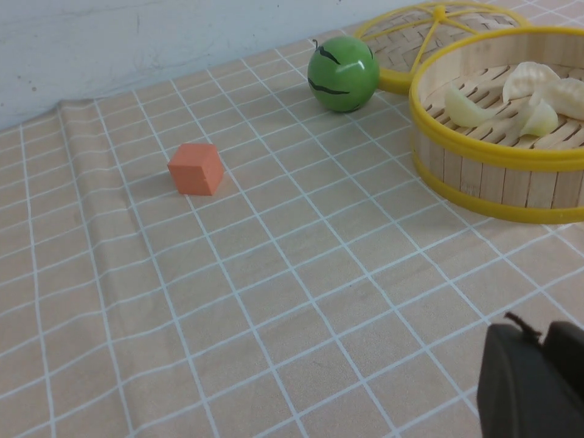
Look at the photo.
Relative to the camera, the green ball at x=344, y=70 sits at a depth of 56 centimetres.
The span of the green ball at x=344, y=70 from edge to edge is 8 centimetres.
